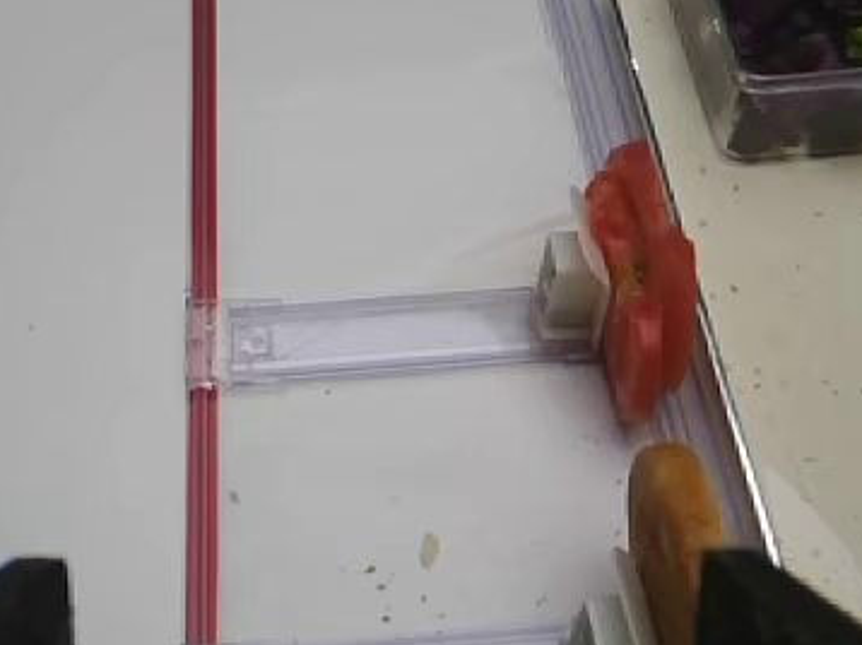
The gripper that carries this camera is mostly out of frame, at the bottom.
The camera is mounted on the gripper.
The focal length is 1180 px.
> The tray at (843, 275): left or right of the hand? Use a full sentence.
To center on the tray at (843, 275), the arm must translate right.
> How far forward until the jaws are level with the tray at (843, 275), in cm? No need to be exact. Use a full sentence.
Only counting the approach direction, the tray at (843, 275) is forward of the fingertip plane by 33cm.
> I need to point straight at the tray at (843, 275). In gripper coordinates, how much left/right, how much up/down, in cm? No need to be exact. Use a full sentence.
In the gripper's own frame, pointing the fingers straight at the tray at (843, 275) calls for a shift of 18cm right and 7cm down.
